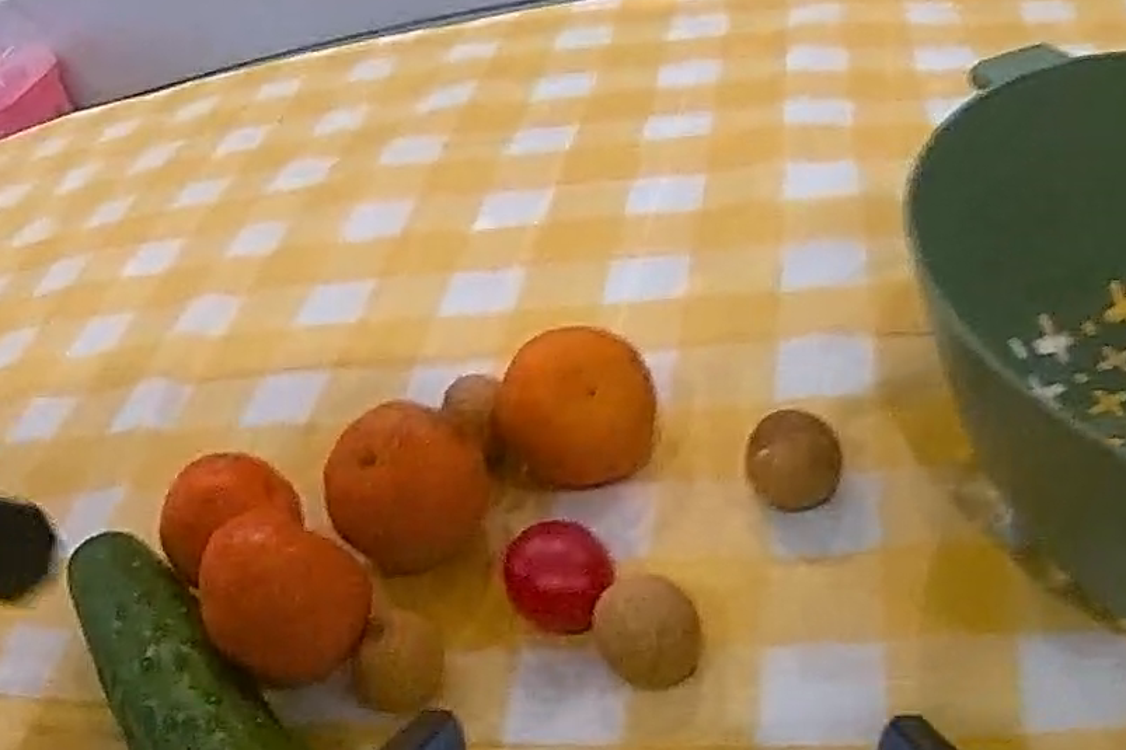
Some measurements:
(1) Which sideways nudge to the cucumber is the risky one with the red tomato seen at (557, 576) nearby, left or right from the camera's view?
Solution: right
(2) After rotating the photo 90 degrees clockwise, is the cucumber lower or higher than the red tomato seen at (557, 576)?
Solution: higher
